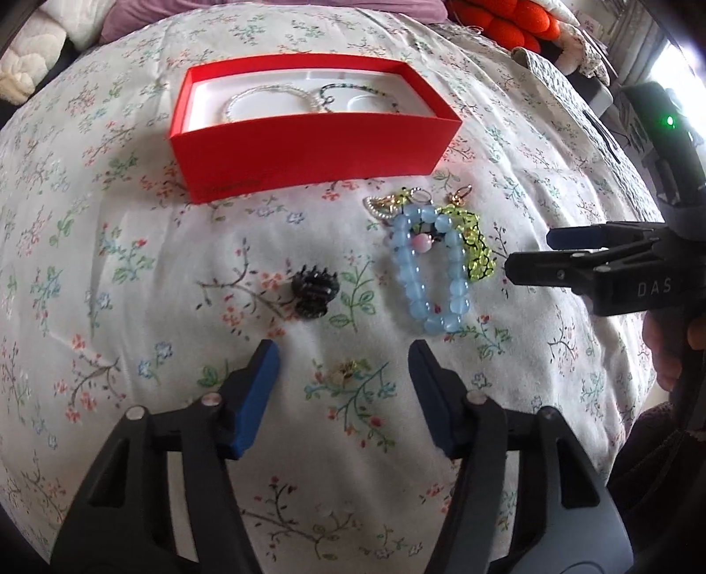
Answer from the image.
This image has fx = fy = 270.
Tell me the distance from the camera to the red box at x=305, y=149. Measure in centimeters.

About 14.2 cm

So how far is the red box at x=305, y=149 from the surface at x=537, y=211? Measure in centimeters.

About 22.0 cm

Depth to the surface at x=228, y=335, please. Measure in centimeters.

About 12.2 cm

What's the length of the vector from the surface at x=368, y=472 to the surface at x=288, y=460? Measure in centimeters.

About 3.8 cm

